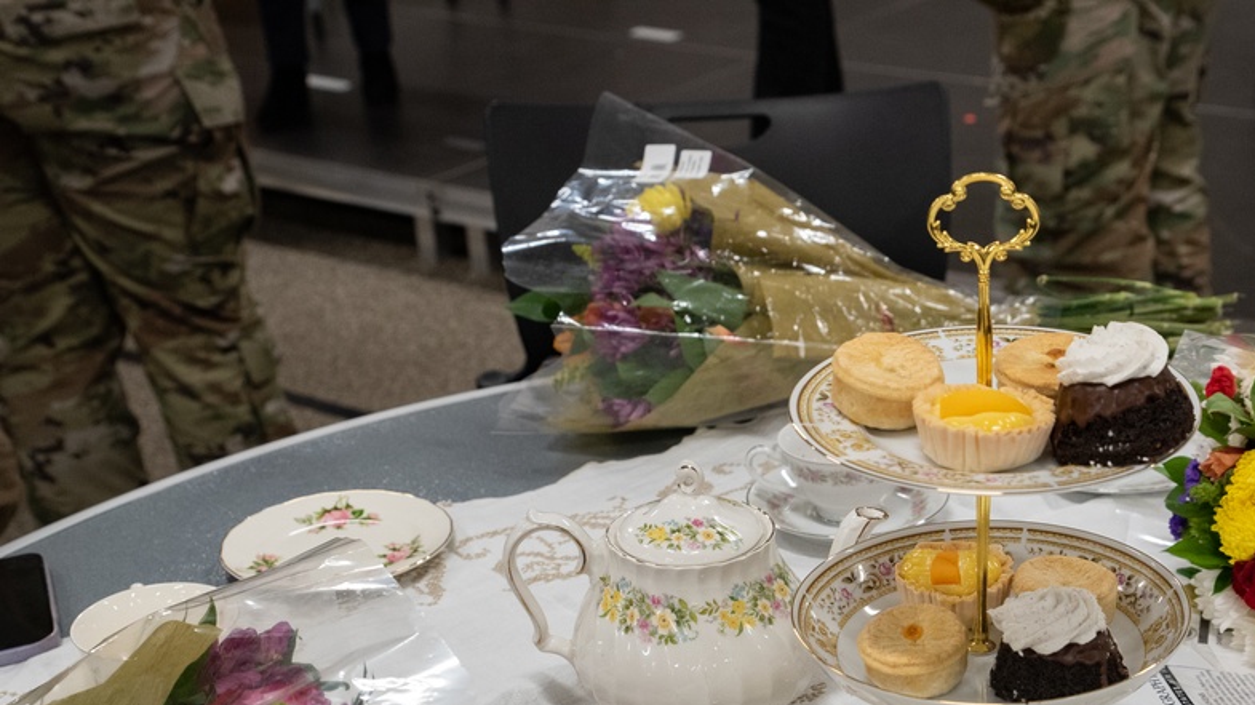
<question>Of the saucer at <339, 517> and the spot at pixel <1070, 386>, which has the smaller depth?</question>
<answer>spot at pixel <1070, 386></answer>
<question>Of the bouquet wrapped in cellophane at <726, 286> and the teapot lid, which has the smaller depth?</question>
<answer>teapot lid</answer>
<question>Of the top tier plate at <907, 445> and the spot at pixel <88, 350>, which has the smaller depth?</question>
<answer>top tier plate at <907, 445></answer>
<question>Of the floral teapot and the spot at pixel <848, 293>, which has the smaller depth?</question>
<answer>floral teapot</answer>
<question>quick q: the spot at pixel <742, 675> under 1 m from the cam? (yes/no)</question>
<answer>No.</answer>
